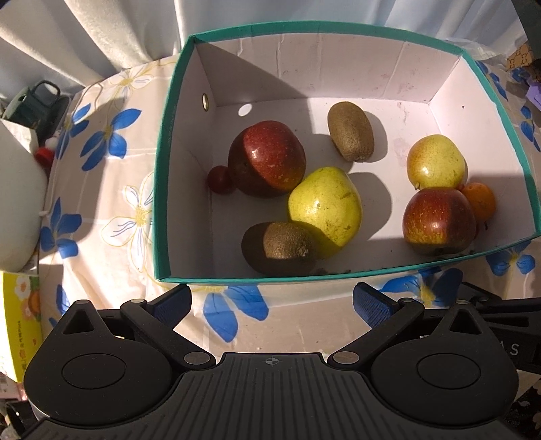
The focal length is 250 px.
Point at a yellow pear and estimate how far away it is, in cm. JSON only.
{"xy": [325, 202], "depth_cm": 17.6}
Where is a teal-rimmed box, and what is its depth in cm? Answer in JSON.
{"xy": [263, 64], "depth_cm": 21.6}
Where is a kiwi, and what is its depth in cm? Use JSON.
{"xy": [275, 249], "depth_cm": 16.5}
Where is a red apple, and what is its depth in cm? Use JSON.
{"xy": [438, 223], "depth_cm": 16.2}
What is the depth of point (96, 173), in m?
0.264
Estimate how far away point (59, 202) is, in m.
0.258
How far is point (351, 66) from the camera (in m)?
0.219
